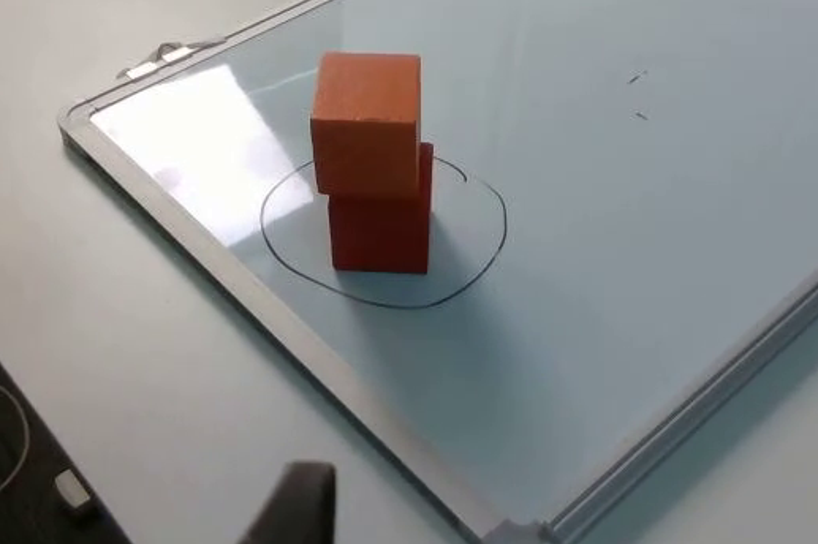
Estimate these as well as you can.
The distance of the whiteboard near (649, 41) from the cube near (364, 119) is about 28.8 centimeters.
The width of the cube near (364, 119) is 4.9 centimeters.
Along the camera's viewing axis, the cube near (364, 119) is 43.2 centimeters out.
Relative to the camera, the whiteboard sits at a depth of 63.7 centimeters.
